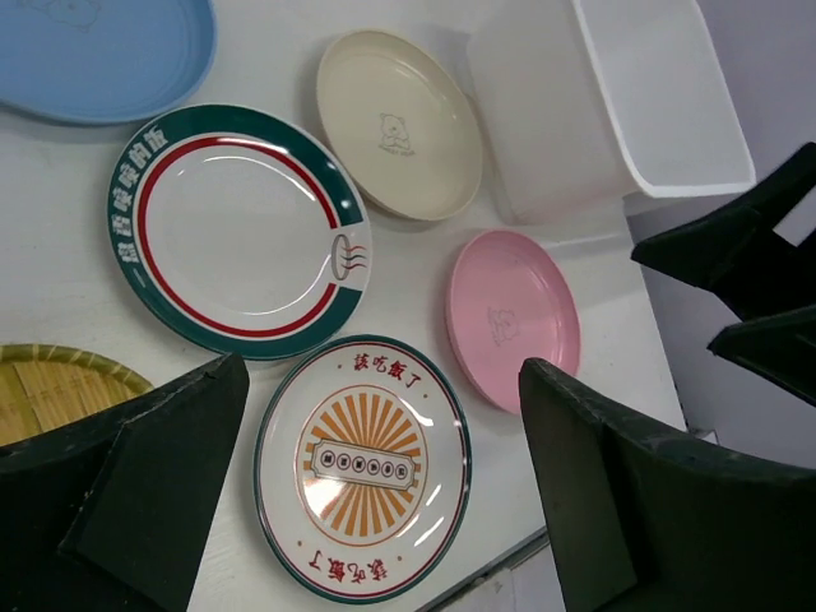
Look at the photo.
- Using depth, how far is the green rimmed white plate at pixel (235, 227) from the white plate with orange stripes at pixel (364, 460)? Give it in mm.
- 209 millimetres
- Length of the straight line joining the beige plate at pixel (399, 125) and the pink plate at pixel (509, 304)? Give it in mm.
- 219 millimetres
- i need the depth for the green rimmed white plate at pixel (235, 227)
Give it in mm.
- 381 millimetres
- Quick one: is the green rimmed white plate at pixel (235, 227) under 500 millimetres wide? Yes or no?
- yes
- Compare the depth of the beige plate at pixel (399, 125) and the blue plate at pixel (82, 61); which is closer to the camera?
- the blue plate
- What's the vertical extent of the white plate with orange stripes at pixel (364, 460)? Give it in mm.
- 17 millimetres
